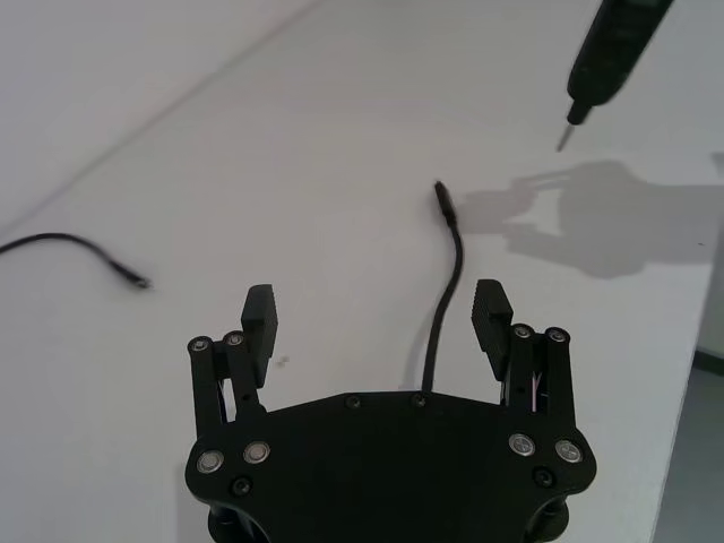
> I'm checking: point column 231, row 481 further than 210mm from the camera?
no
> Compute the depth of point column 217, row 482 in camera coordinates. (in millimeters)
94
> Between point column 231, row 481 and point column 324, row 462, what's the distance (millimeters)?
20
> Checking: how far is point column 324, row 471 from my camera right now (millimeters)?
95
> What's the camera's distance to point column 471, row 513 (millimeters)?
86
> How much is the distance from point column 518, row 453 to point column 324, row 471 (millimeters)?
43
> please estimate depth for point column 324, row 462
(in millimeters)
97
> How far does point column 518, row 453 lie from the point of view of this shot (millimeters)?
97
